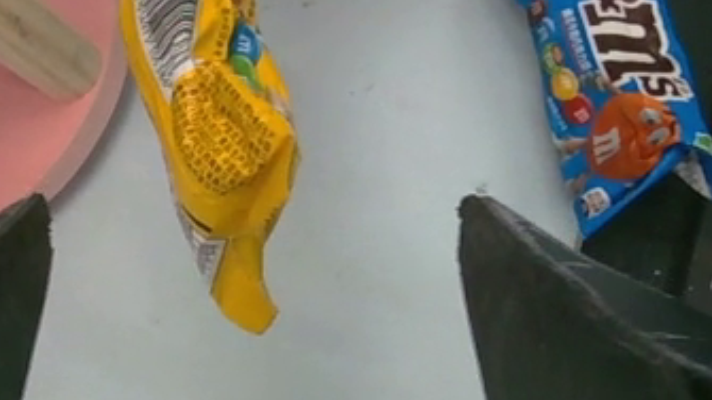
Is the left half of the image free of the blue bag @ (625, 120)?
yes
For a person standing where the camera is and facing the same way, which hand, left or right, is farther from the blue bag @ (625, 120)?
left
